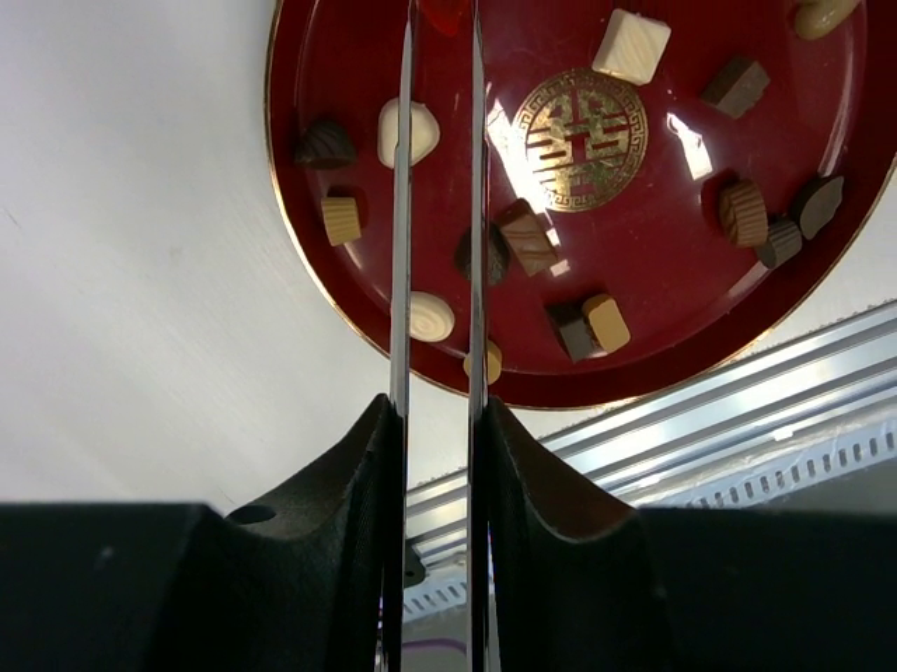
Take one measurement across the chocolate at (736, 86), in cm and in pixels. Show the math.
Real span ≈ 2.3 cm
Edges: (720, 71), (754, 104)
Apparent span = √((754 − 720)² + (104 − 71)²) = 47 px
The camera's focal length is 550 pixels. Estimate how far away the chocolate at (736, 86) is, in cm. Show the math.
Distance from the camera = focal length × real span ÷ apparent span = 550 × 2.3 ÷ 47 = 26.9 cm
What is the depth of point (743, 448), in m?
0.38
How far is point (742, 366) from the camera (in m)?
0.35
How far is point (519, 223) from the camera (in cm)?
28.2
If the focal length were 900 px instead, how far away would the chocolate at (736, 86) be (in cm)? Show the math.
Distance from the camera = focal length × real span ÷ apparent span = 900 × 2.3 ÷ 47 = 44.0 cm
